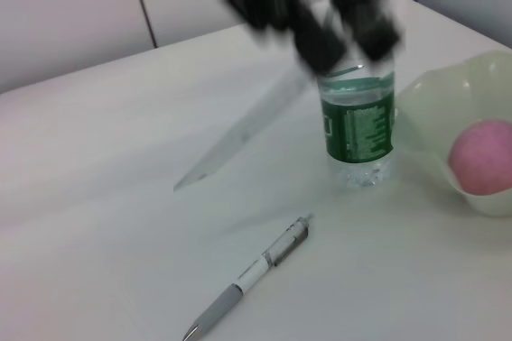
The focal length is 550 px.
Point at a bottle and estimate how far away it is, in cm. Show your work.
Position in the image: (358, 92)
Edges: (323, 119), (393, 119)
Apparent size = 393 - 323 = 70 px
True size ≈ 5.5 cm
Depth = focal length * true size / apparent size = 550 * 5.5 / 70 = 43.2 cm
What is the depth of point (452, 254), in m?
0.394
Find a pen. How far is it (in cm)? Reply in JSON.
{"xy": [298, 232], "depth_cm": 42.8}
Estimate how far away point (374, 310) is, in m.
0.365
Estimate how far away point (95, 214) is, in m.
0.498
